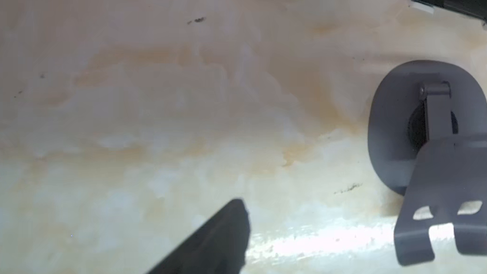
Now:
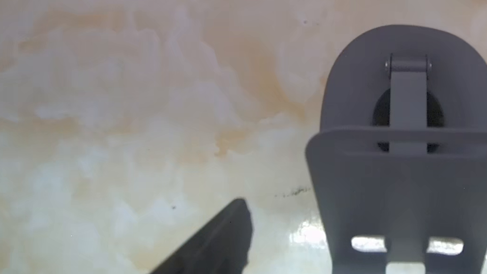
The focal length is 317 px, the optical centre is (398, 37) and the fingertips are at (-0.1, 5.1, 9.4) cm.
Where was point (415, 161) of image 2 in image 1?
[474, 152]
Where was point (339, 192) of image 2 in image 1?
[426, 176]
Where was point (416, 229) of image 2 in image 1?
[459, 197]
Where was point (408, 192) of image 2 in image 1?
[464, 172]
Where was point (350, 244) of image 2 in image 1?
[413, 215]
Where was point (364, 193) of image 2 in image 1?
[439, 176]
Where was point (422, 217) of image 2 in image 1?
[466, 188]
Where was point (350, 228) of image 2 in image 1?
[421, 201]
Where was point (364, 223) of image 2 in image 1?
[431, 196]
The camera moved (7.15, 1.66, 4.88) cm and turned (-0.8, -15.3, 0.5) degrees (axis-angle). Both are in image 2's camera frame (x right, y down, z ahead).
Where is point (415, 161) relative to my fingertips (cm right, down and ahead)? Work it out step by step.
In image 1: (474, 152)
Lens distortion: small
With the camera's turn undone = (474, 152) rotated by (0.8, 15.3, -0.5) degrees = (573, 158)
Disparity in x = 573 - 415 = 158 px
Pixels from centre = 573 - 398 = 175 px
Depth = (focal length * move right - pixels from centre * move ahead) / disparity = (317 * 7.15 - 175 * 4.88) / 158 = (2266.55 - 854) / 158 = 1412.55 / 158 = 8.9 cm
Right of the camera ≈ 0.5 cm
Down from the camera ≈ 3.3 cm
Offset = (right, down, depth) - fingertips = (0.5, 3.3, 8.9) - (-0.1, 5.1, 9.4) = (0.6, -1.8, -0.5) cm
If I closed now, would that point be between the fingertips? maybe
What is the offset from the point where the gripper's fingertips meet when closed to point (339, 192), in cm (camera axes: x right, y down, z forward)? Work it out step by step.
In image 1: (426, 176)
Lens distortion: small
With the camera's turn undone = (426, 176) rotated by (0.8, 15.3, -0.5) degrees = (516, 179)
Disparity in x = 516 - 339 = 177 px
Pixels from centre = 516 - 398 = 118 px
Depth = (focal length * move right - pixels from centre * move ahead) / disparity = (317 * 7.15 - 118 * 4.88) / 177 = (2266.55 - 575.84) / 177 = 1690.71 / 177 = 9.6 cm
Right of the camera ≈ -1.8 cm
Down from the camera ≈ 4.4 cm
Offset = (right, down, depth) - fingertips = (-1.8, 4.4, 9.6) - (-0.1, 5.1, 9.4) = (-1.7, -0.7, 0.2) cm
If I closed now, would that point be between the fingertips? yes
